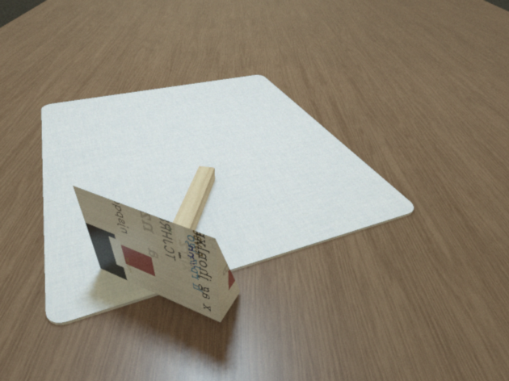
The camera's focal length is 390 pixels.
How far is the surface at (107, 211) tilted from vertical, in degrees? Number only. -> 0
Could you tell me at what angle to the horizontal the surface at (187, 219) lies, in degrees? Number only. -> 1
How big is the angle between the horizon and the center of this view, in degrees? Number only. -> 38
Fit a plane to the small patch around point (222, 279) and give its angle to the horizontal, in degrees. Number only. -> 90
